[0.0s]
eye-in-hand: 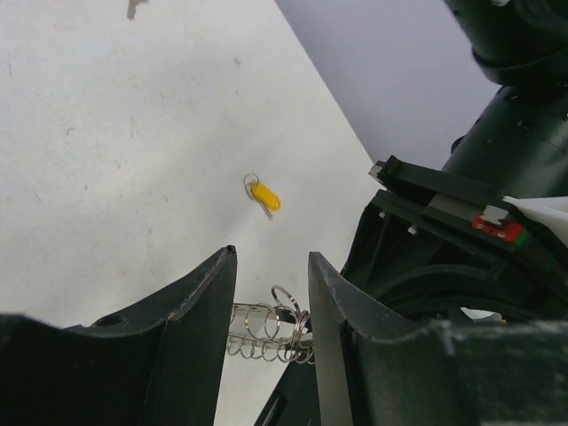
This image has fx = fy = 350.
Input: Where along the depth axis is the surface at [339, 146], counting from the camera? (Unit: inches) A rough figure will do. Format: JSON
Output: {"value_in": 23}
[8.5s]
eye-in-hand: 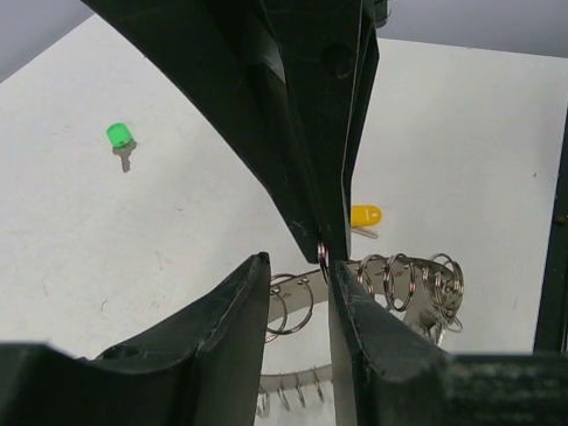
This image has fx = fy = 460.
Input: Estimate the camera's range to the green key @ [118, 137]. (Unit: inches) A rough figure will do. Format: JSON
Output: {"value_in": 20}
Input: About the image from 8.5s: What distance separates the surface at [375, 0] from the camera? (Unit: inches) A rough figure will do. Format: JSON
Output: {"value_in": 5}
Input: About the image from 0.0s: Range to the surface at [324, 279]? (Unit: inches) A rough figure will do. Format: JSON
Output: {"value_in": 4}
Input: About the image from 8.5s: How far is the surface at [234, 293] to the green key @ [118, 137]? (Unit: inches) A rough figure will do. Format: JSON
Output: {"value_in": 18}
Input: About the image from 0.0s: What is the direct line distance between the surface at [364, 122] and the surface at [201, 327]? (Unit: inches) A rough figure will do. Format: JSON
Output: {"value_in": 26}
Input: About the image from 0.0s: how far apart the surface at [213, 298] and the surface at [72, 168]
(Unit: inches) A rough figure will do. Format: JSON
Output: {"value_in": 10}
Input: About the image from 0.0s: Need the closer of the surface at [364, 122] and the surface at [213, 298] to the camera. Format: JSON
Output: {"value": "surface at [213, 298]"}
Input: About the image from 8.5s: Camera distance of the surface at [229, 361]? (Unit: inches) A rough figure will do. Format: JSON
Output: {"value_in": 3}
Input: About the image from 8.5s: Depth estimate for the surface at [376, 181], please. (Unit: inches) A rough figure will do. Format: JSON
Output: {"value_in": 16}
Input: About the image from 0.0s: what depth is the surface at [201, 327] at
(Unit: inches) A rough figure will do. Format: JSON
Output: {"value_in": 4}
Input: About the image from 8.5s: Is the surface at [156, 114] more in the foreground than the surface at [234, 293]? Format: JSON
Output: {"value": false}
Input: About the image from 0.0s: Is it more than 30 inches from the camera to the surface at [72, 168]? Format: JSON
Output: {"value": false}
